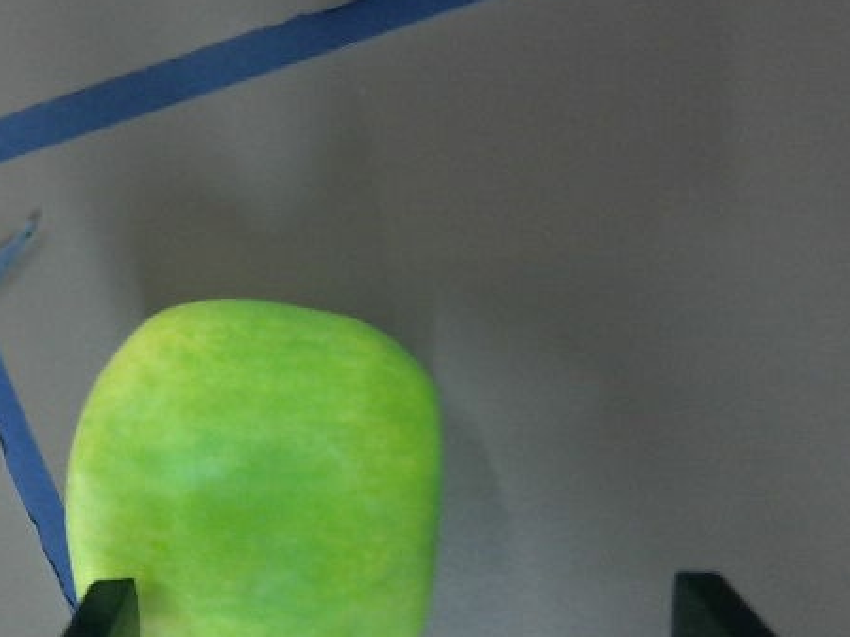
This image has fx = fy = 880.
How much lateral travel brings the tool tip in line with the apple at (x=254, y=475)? left 2.6 cm
